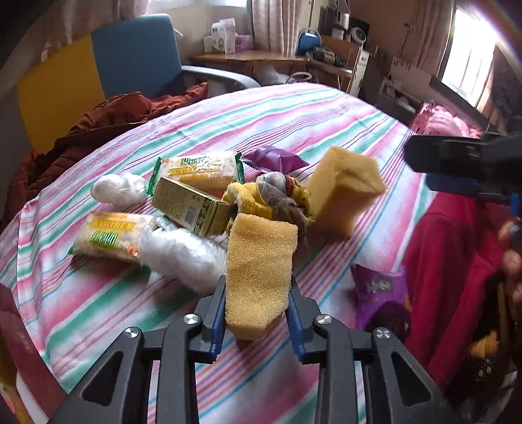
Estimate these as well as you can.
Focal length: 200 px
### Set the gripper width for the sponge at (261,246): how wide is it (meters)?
Maybe 0.034 metres.

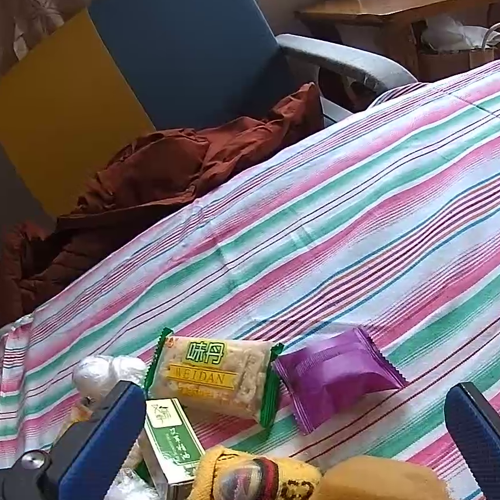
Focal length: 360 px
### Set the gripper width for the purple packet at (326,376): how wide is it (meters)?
Maybe 0.060 metres.

